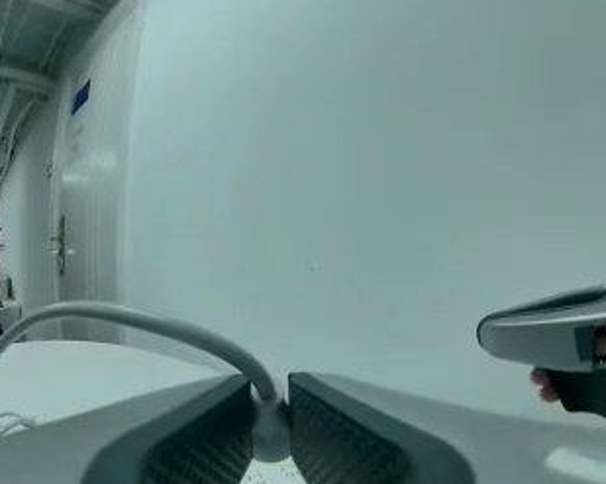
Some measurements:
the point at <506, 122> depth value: 0.327 m.
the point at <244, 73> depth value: 0.551 m.
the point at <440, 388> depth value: 0.377 m.
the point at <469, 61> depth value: 0.342 m.
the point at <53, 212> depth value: 1.294 m.
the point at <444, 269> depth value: 0.378 m.
